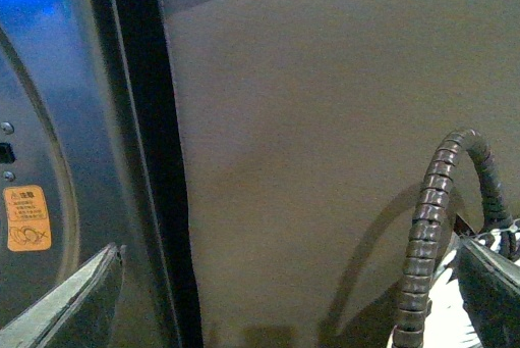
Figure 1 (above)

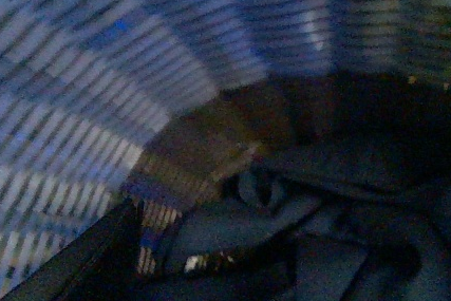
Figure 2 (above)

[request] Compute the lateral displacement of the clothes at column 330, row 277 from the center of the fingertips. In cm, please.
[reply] Estimate: 2.8 cm to the right.
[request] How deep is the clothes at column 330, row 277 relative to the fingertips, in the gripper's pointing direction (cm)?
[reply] 8.5 cm.
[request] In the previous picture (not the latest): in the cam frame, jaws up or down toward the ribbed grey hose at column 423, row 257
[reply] It has to go down to point at the ribbed grey hose at column 423, row 257.
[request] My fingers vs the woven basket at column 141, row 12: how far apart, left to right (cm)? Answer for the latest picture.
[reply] 6.2 cm to the left, roughly.
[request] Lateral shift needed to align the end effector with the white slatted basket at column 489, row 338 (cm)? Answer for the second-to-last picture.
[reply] 4.6 cm to the right, roughly.
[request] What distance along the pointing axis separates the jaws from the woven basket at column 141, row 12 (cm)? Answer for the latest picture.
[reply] About 10.2 cm, forward only.
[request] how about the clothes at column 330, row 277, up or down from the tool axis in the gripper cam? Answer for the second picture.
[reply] Down, as the camera sees it.
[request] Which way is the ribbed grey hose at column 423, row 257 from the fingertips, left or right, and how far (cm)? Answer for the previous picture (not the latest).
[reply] About 6.0 cm to the right, I think.
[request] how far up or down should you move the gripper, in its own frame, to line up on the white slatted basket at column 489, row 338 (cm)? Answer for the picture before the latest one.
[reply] Jog 0.9 cm down.
